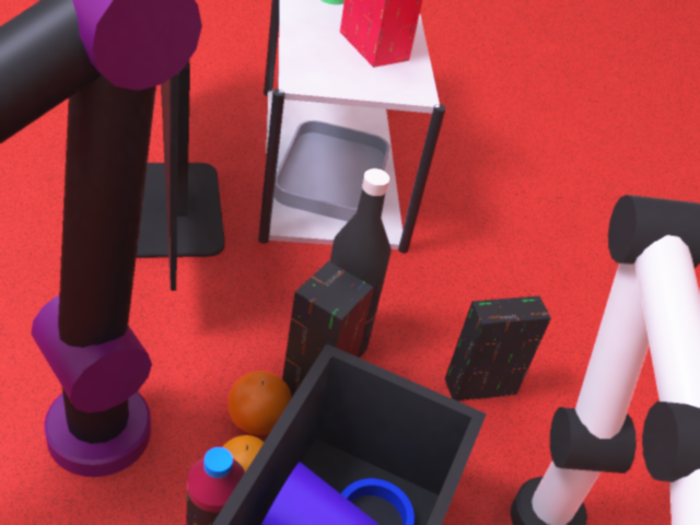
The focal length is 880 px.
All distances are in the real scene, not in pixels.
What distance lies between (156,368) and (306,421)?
0.854 ft

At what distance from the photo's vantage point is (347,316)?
1.027 m

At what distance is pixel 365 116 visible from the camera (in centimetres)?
164.6

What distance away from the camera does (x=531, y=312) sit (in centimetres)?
112.3

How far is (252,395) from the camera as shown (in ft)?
3.549

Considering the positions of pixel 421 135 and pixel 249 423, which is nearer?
pixel 249 423

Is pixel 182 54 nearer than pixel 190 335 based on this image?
Yes

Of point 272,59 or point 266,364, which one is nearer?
point 266,364

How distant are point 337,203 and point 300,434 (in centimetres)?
52.2

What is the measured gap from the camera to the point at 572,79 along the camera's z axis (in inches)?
73.71

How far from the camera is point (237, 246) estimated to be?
1366 millimetres

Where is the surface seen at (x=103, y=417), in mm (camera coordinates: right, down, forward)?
(-283, 178, 1012)

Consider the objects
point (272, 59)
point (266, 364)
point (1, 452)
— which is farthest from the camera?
point (272, 59)

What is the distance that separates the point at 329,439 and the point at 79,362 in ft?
1.142

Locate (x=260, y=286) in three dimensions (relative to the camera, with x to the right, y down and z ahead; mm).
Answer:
(-133, 35, 1313)

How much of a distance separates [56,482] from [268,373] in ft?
0.923

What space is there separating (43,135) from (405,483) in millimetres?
859

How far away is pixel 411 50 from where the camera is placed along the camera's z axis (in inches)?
52.03

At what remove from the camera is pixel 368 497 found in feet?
3.550

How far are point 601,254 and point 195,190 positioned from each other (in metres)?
0.682

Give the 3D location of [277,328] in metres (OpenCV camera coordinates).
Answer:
(-0.104, 0.095, 1.258)

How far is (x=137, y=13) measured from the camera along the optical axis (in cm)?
67.4

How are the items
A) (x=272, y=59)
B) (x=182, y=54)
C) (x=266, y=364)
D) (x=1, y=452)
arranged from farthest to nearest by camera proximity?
1. (x=272, y=59)
2. (x=266, y=364)
3. (x=1, y=452)
4. (x=182, y=54)
